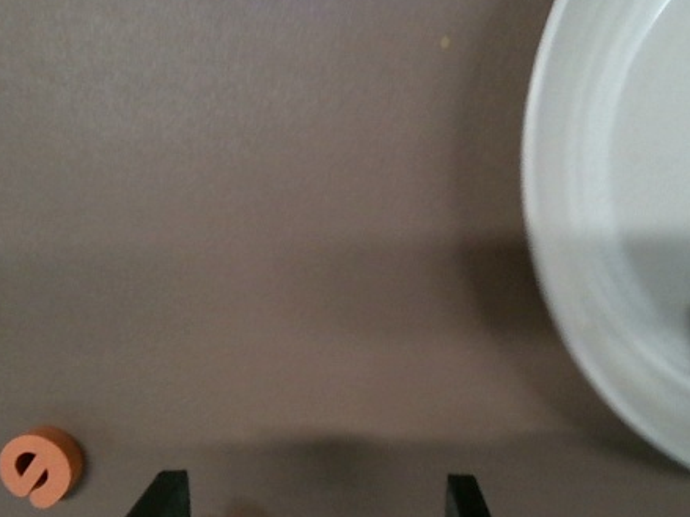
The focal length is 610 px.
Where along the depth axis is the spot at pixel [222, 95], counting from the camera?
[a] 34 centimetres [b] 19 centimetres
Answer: [b] 19 centimetres
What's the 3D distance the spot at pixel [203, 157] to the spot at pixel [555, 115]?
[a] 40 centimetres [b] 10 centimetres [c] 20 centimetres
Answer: [b] 10 centimetres
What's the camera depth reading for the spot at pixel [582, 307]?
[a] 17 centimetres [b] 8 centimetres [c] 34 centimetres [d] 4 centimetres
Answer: [a] 17 centimetres
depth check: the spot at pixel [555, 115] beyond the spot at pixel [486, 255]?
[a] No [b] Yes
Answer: [a] No
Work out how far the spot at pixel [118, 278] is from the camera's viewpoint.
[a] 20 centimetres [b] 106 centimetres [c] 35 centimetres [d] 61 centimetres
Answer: [a] 20 centimetres
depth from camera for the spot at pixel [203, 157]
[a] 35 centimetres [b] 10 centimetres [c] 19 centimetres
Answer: [c] 19 centimetres
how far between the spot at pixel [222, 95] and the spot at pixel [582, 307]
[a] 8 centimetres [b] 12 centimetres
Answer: [b] 12 centimetres
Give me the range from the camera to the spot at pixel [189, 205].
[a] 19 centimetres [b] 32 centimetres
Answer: [a] 19 centimetres
